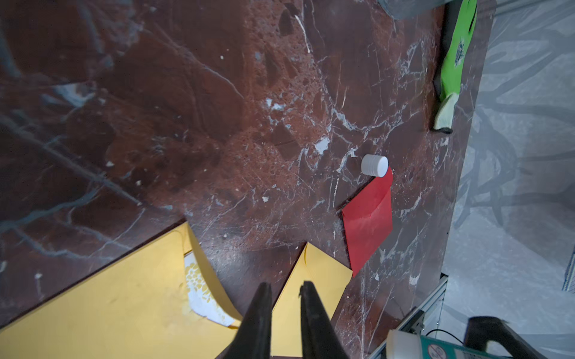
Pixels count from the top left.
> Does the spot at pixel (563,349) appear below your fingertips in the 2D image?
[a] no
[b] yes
b
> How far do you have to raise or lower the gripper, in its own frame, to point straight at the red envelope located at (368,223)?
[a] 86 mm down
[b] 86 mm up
a
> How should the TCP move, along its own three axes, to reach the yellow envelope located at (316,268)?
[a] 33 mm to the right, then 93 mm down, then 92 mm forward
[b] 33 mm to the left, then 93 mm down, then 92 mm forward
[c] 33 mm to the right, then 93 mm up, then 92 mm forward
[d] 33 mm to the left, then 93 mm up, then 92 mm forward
a
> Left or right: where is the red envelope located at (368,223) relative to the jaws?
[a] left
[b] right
b
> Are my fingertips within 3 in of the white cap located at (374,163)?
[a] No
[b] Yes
a
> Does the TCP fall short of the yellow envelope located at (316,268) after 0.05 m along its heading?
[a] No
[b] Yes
b
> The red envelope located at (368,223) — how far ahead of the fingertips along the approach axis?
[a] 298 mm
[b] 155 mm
b
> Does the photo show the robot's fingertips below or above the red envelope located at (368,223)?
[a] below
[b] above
a
